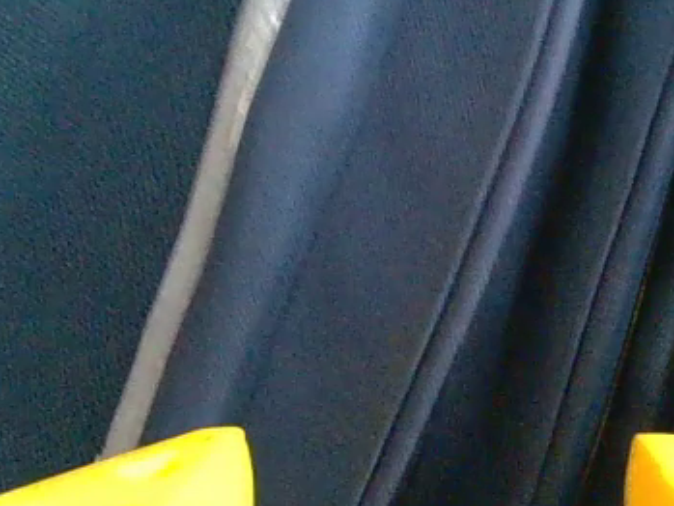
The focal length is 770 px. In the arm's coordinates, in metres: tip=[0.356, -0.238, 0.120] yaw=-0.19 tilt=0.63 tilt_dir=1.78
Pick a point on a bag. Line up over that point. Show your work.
Bag: at (489, 112)
Going straight down, the gripper lands at: (515, 404)
Error right in the picture: about -0.001 m
Error up in the picture: about 0.055 m
Picture right, in the arm's axes = (cos(yaw), sin(yaw)) = (cos(-0.19), sin(-0.19)) = (0.982, -0.189)
Picture up, in the arm's axes = (-sin(yaw), cos(yaw)) = (0.189, 0.982)
Move = error right * picture right + error up * picture up = -0.001 * (0.982, -0.189) + 0.055 * (0.189, 0.982) = (0.009, 0.054) m
Goal = tip + move = (0.356, -0.238) + (0.009, 0.054) = (0.365, -0.184) m
Length of the move = sqrt(0.009^2 + 0.054^2) = 0.055 m
Lined up to begin with (within 0.02 m)? 0.055 >= 0.02, so no
